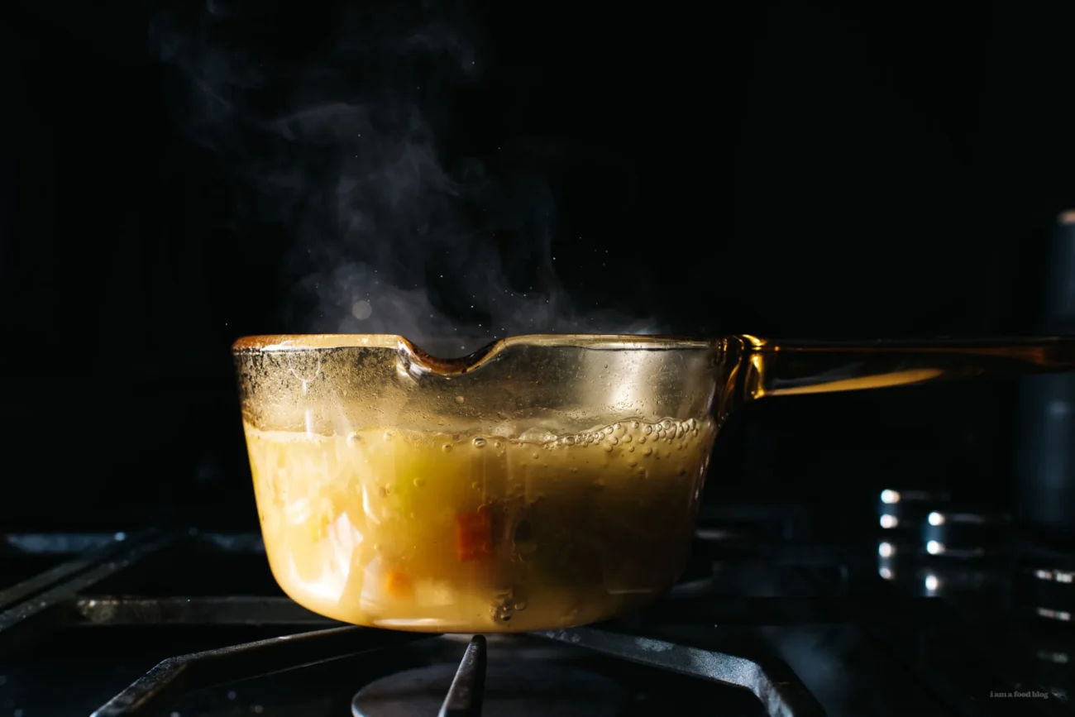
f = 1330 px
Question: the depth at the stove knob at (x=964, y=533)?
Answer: 58cm.

